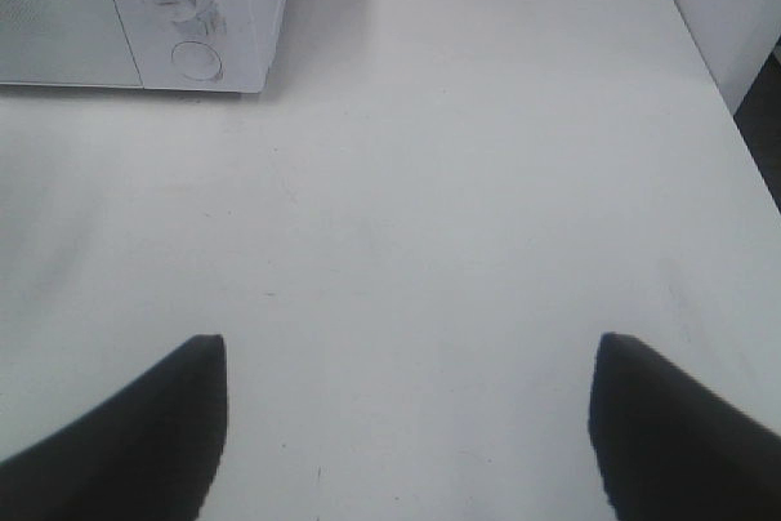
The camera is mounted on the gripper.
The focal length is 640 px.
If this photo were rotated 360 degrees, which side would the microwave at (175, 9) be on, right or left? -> left
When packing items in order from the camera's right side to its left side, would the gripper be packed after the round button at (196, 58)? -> no
